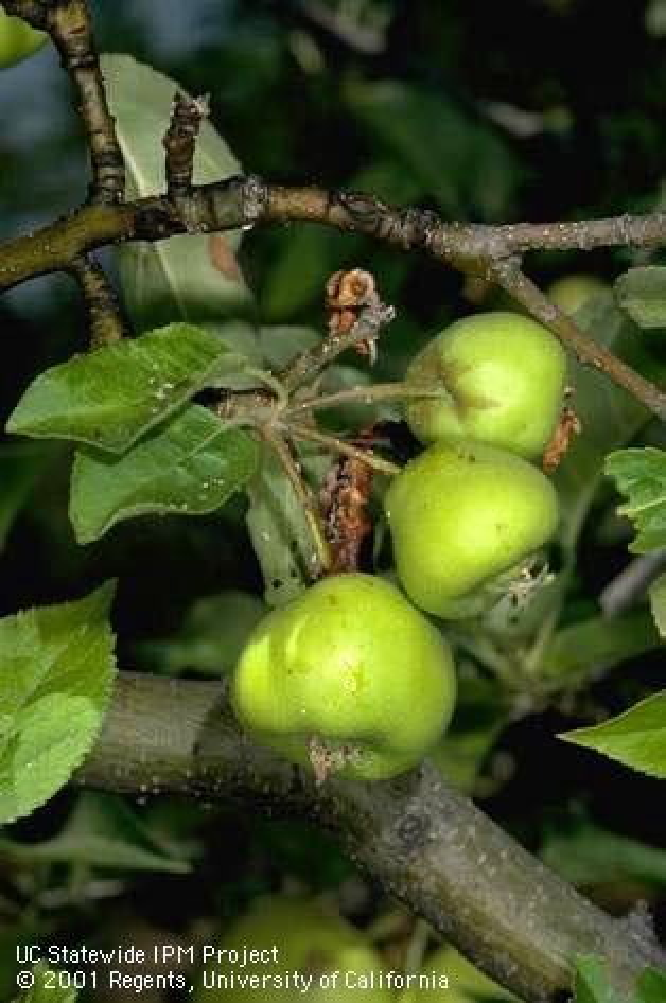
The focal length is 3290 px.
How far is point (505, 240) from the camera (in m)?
0.57
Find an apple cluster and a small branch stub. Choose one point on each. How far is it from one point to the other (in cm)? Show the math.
Apple cluster: pixel (444, 562), depth: about 57.8 cm
Small branch stub: pixel (183, 143), depth: about 57.2 cm
Gap in the image plane: about 8.6 cm
Depth gap = 57.8 - 57.2 = 0.6 cm
Straight-line distance = sqrt(gap in the image plane^2 + depth gap^2) = sqrt(8.6^2 + 0.6^2) = 8.6 cm
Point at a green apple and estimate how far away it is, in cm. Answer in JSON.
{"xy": [346, 679], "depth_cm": 57.3}
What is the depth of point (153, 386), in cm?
57.3
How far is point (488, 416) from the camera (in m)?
0.59
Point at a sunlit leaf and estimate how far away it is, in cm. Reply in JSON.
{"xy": [179, 257], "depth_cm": 68.4}
